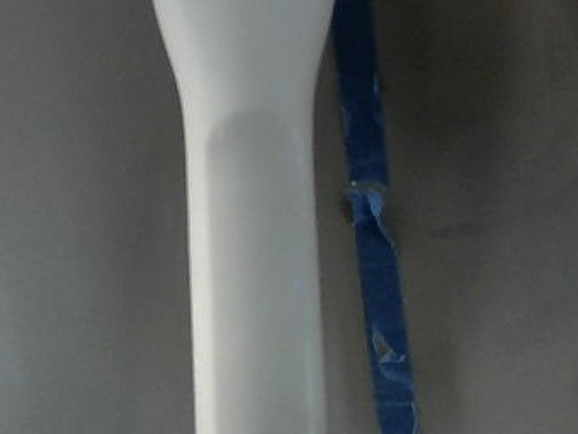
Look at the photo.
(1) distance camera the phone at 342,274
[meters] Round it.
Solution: I can't see the phone here.
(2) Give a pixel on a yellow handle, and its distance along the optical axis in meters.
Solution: I don't see the yellow handle anywhere in the frame.
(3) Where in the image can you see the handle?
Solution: 254,261
